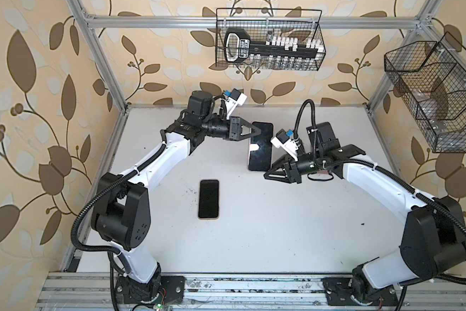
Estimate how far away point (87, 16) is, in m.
0.92
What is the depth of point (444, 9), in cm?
85.8
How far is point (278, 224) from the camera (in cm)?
88.7
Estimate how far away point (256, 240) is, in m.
0.85
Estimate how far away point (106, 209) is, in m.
0.48
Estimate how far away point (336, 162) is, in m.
0.61
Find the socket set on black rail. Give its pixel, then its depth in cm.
(289, 53), 85.2 cm
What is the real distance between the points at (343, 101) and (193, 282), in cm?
99.3
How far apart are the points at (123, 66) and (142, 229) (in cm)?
81.2
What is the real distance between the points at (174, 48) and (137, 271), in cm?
78.0
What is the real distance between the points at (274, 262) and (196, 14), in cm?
86.9
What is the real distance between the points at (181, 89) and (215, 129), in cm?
54.5
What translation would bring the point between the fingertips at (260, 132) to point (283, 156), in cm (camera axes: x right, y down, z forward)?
6.9, 7.2, 1.1
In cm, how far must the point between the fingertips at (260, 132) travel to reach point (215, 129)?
13.7
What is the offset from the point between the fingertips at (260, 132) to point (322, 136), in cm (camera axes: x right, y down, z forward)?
15.3, 1.2, -7.6
